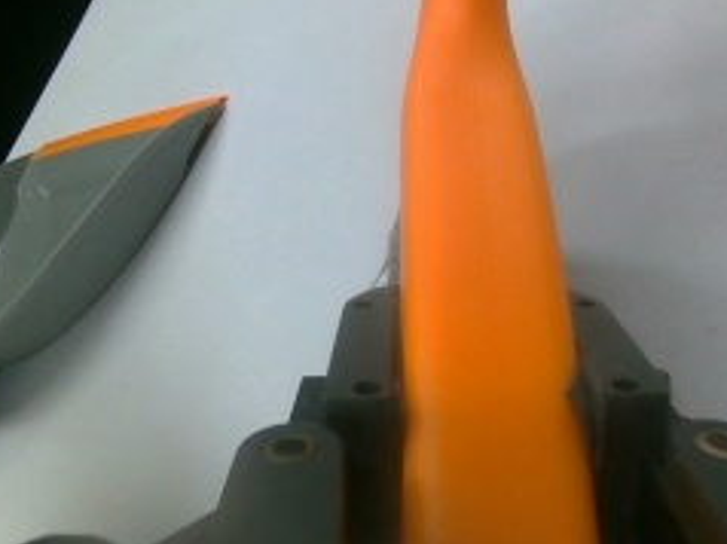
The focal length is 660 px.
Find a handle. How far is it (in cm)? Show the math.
Pixel: (478, 242)
Edges: (398, 303), (569, 302)
Size in the image = √((569 − 398)² + (303 − 302)²) = 171 px
Real size ≈ 2.3 cm
Depth = focal length × real size ÷ size in the image = 660 × 2.3 ÷ 171 = 8.9 cm
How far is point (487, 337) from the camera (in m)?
0.084
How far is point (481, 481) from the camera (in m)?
0.075
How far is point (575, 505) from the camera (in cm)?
7.4
